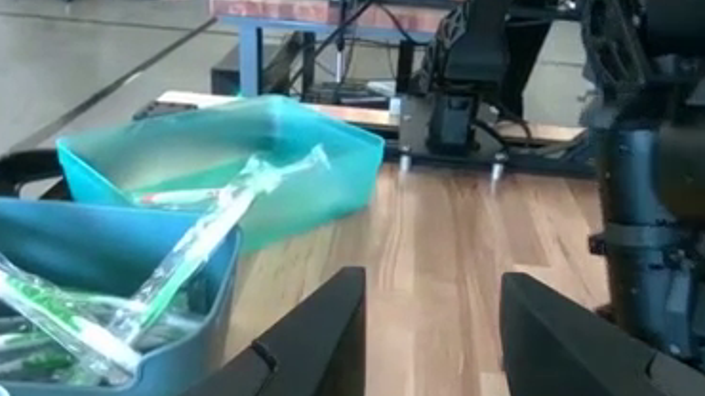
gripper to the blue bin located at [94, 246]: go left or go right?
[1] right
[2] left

2

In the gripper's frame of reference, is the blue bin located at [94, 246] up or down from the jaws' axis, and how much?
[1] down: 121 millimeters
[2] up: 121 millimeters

1

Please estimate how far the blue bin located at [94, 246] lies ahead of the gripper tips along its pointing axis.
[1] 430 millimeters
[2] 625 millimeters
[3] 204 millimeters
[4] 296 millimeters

4

